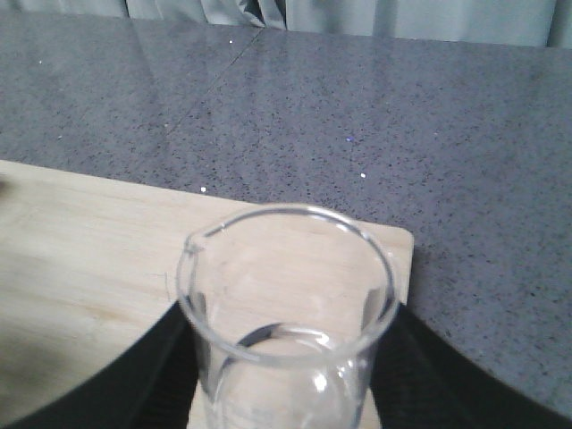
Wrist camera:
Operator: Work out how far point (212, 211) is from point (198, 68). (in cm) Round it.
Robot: Best guess: 26 cm.
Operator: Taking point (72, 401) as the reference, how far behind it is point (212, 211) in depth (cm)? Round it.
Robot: It's 21 cm deeper.
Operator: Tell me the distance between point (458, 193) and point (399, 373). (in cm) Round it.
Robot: Close to 24 cm.
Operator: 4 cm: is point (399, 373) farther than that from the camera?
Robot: yes
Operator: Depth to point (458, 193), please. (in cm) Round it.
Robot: Somewhere near 31 cm.
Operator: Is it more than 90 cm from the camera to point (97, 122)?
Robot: no
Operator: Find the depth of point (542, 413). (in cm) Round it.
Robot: Roughly 6 cm from the viewpoint.
